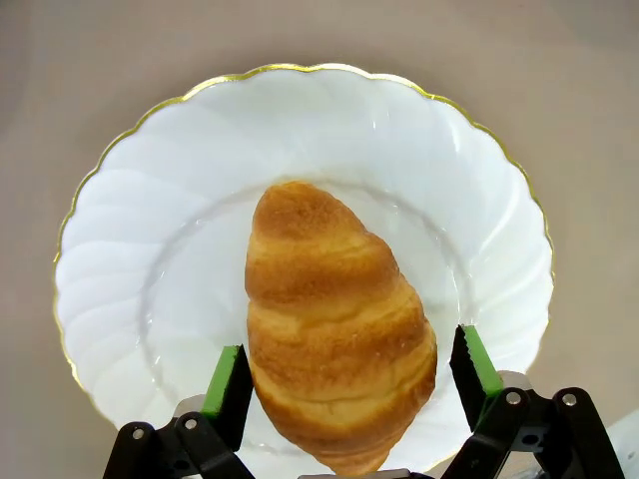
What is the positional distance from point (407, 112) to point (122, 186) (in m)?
0.092

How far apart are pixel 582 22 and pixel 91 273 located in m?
0.224

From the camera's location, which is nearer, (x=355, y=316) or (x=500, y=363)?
(x=355, y=316)

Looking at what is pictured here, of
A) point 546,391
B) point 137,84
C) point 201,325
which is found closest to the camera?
point 137,84

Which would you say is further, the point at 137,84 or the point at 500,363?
the point at 500,363

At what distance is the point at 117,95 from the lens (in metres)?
0.103

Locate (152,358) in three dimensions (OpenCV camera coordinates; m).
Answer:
(-0.074, 0.043, 0.136)

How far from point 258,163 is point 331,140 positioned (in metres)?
0.023

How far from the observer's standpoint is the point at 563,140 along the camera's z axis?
0.401 feet

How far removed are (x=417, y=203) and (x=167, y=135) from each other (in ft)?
0.271

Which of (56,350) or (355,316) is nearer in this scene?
(355,316)

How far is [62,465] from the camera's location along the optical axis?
0.591 feet

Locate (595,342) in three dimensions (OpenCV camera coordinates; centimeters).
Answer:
(16.7, 5.3, 17.6)

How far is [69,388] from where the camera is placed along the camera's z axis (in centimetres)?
15.2

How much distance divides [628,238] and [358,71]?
0.169 metres

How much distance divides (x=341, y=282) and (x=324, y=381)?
0.101ft

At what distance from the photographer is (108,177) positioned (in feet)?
0.322

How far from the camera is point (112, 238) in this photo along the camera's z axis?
10.9 cm

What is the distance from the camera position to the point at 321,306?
0.105 meters

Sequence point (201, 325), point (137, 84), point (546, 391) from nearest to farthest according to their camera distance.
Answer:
point (137, 84)
point (201, 325)
point (546, 391)

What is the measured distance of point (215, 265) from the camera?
121 mm

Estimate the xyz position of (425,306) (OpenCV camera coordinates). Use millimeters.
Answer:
(39, 19, 139)

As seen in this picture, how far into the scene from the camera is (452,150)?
108 mm
